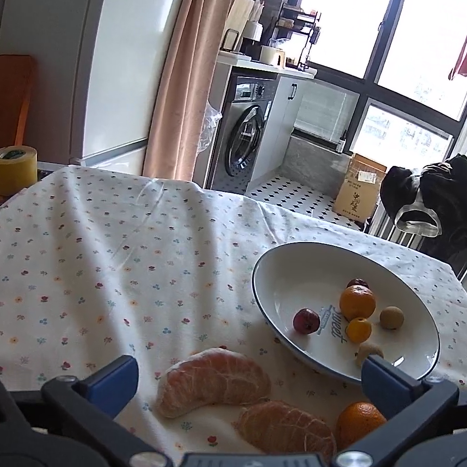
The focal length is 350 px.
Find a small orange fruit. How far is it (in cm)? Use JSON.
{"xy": [356, 302], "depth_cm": 35.3}
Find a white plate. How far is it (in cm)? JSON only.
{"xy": [303, 274], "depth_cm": 39.3}
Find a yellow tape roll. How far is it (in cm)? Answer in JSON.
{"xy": [12, 168], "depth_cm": 38.6}
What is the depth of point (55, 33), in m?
0.716
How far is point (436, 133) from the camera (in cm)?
236.6
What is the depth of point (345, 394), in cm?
29.2
